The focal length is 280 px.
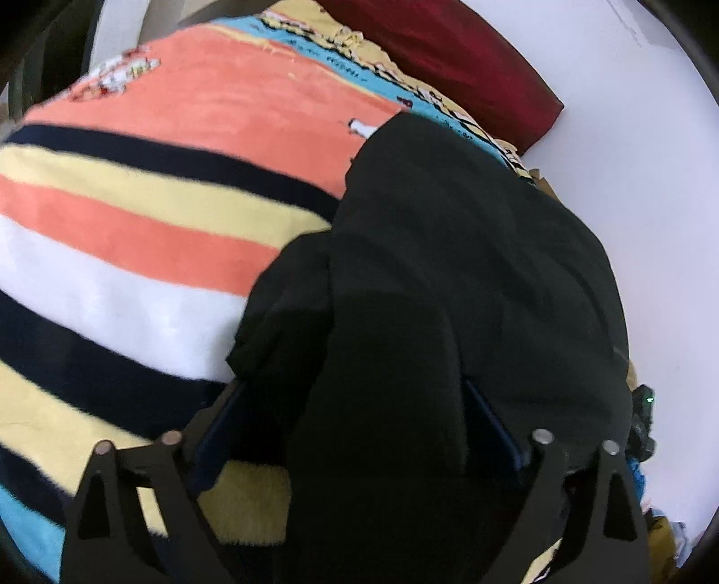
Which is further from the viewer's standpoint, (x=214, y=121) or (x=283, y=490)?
(x=214, y=121)

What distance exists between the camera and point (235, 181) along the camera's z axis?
0.18 m

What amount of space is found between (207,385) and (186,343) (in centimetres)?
2.4

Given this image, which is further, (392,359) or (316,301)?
(316,301)

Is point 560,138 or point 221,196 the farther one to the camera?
point 560,138

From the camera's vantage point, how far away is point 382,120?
0.45 meters

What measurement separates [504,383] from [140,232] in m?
0.21

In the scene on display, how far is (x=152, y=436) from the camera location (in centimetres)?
9.0

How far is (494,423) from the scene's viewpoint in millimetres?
79

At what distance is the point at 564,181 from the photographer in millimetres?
1002

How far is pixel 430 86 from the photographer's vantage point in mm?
954

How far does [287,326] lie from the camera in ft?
0.34

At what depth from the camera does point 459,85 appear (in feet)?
3.06

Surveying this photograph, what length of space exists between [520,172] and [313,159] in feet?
3.95

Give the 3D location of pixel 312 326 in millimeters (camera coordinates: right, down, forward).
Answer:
(-16, 9, 102)

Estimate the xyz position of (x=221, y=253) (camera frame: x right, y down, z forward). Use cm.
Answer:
(-8.0, -3.0, 15.0)

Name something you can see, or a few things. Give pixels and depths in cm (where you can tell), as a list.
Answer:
- black coat [450, 270]: 10.9 cm
- dark red pillow [459, 59]
- white wall [629, 180]
- soft striped blanket [135, 234]: 12.6 cm

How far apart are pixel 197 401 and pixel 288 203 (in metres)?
0.15
